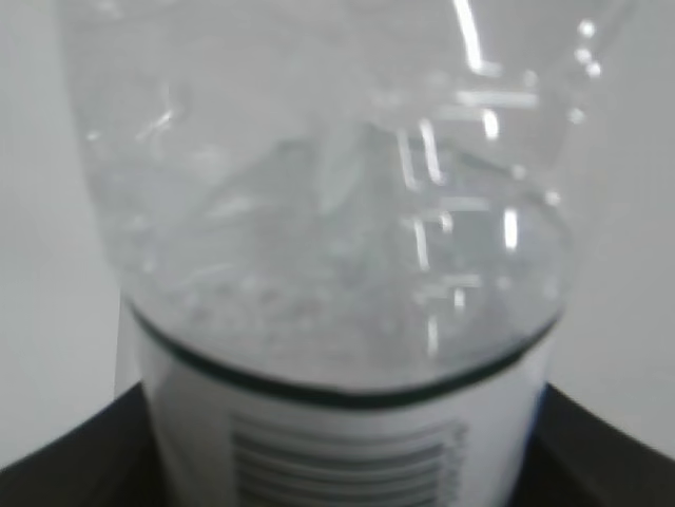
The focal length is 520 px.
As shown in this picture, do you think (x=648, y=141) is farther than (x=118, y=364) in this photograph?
No

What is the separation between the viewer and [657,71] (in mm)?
362

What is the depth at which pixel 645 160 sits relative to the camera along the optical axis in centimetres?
34.9

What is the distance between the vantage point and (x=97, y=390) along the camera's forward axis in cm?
45.8

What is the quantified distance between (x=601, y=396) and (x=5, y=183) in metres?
0.444

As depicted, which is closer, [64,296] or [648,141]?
[648,141]

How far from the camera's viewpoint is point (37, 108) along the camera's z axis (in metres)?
0.447

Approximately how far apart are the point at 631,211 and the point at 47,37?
1.668 ft

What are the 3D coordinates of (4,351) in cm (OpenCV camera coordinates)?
(-23.6, 8.2, 36.8)

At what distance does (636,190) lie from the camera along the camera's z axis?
348 millimetres

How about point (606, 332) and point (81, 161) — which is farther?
point (81, 161)

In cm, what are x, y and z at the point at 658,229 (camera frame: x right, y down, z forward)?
(20.1, -0.3, 32.9)

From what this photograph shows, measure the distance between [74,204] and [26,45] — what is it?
0.140m

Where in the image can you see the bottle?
(338, 265)

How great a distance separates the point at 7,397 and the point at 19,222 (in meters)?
0.130

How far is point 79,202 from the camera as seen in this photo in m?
0.479

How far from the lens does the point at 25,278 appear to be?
0.399 m

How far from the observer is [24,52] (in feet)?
1.459
